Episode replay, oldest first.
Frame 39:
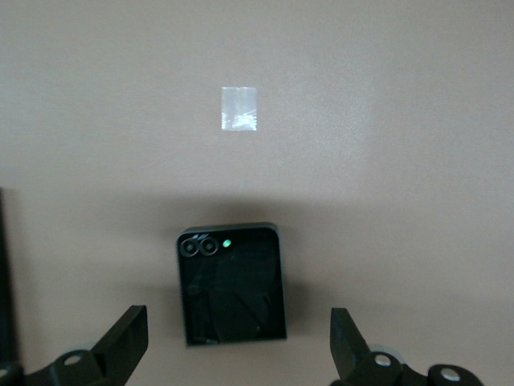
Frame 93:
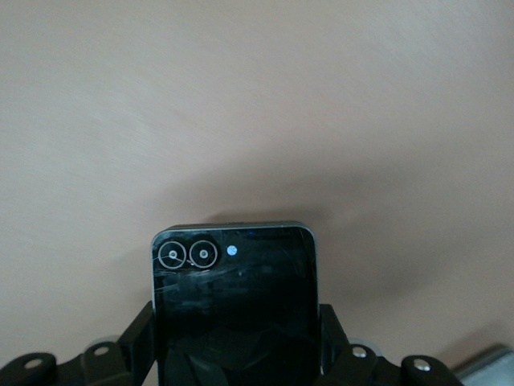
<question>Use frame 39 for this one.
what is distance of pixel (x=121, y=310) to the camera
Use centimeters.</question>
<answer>That's 23 centimeters.</answer>
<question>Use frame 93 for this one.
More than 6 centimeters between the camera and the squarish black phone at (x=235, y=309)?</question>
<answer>yes</answer>
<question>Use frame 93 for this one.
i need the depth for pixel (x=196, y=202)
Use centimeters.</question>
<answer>19 centimeters or so.</answer>
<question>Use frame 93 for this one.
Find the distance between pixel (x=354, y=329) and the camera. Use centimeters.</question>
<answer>It's 21 centimeters away.</answer>
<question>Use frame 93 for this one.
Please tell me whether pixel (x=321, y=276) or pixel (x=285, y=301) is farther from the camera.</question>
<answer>Pixel (x=321, y=276) is farther.</answer>
